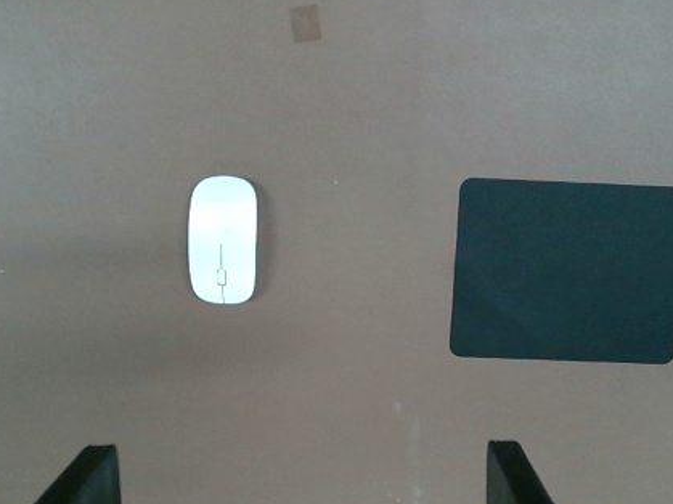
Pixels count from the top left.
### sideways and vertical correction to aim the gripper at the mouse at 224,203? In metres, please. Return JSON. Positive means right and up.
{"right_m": -0.094, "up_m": 0.043}

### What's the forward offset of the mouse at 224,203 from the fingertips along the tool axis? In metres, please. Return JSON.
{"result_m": 0.372}

